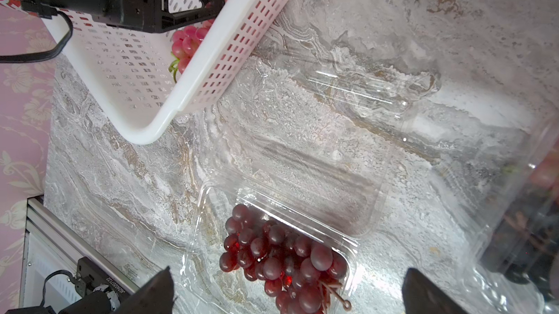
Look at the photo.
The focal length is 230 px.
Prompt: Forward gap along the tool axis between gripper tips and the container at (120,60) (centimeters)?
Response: 20.9 cm.

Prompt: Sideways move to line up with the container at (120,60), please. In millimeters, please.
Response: 183 mm left.

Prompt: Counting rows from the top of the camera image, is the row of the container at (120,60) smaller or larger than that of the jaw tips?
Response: Smaller.

